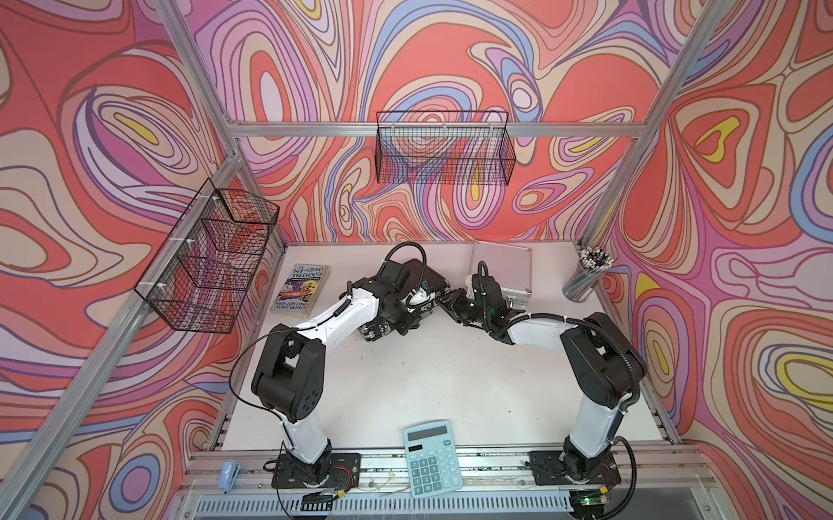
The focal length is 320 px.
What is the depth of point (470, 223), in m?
1.197
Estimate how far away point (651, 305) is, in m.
0.911
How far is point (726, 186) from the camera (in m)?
0.689
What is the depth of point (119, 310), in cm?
59.3
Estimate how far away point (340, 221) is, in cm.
118.5
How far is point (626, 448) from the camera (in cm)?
71.5
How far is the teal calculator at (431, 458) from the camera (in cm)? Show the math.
Actual size ≈ 12.1 cm
Opposite edges: (406, 463), (456, 453)
Size in pixels = √((456 − 406)² + (463 − 453)²) = 51 px
Distance = focal length × actual size / size in pixels = 320 × 12.1 / 51 = 75.9 cm
